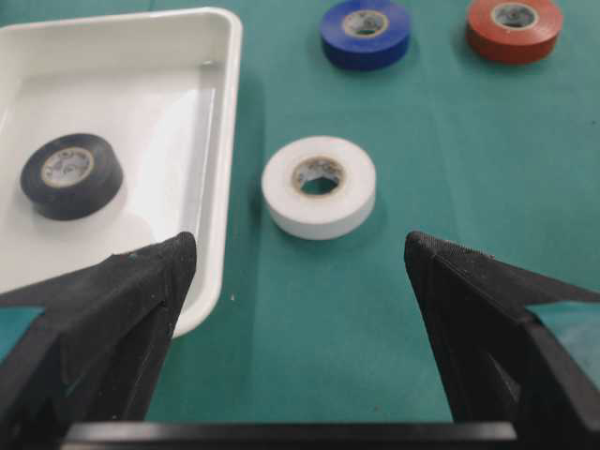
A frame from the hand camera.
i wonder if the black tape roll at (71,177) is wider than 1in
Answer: yes
